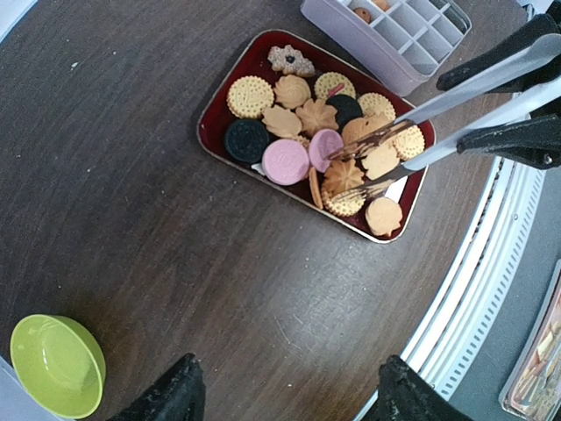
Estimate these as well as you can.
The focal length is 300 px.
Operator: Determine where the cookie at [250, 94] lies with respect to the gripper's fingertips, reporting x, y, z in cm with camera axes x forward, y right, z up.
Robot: [18.8, -4.0, 18.1]
